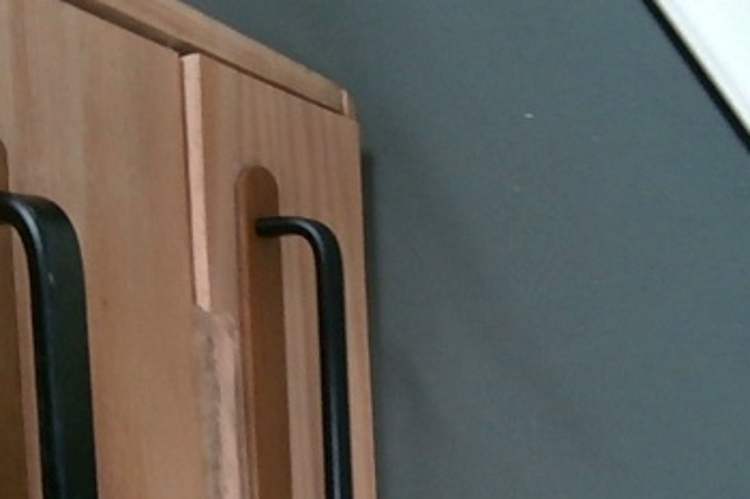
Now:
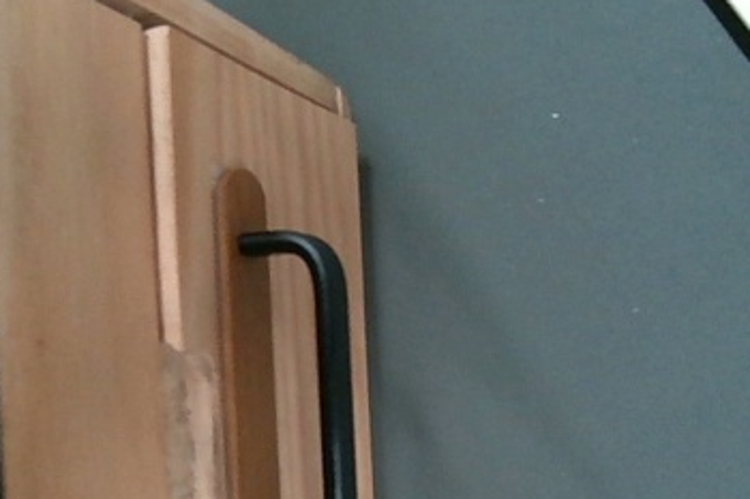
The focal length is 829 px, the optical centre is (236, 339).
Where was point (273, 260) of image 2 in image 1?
[283, 240]
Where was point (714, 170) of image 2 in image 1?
[661, 164]
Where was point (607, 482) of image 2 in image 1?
[570, 431]
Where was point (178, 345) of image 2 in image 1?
[207, 308]
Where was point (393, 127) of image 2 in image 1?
[391, 125]
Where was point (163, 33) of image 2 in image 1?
[195, 59]
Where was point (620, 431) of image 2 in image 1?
[581, 387]
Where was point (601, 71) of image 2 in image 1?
[567, 78]
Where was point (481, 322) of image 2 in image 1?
[465, 294]
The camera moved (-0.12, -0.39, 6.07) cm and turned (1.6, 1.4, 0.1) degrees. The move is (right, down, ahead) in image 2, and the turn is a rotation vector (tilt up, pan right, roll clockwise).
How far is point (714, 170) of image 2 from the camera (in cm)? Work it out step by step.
In image 1: (661, 164)
Lens distortion: small
With the camera's turn undone = (661, 164) rotated by (-1.6, -1.4, -0.1) degrees = (633, 189)
Shift in x = 633 − 714 = -81 px
Pixels from centre = 633 − 236 = 397 px
Depth = (focal length × move right − pixels from centre × move ahead) / shift = (829 × (-0.12) − 397 × 6.07) / (-81) = (-99.48 − 2409.79) / (-81) = -2509.27 / (-81) = 31.0 cm
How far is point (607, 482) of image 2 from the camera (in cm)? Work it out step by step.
In image 1: (570, 431)
Lens distortion: small
With the camera's turn undone = (570, 431) rotated by (-1.6, -1.4, -0.1) degrees = (548, 453)
Shift in x = 548 − 607 = -59 px
Pixels from centre = 548 − 236 = 312 px
Depth = (focal length × move right − pixels from centre × move ahead) / shift = (829 × (-0.12) − 312 × 6.07) / (-59) = (-99.48 − 1893.84) / (-59) = -1993.32 / (-59) = 33.8 cm
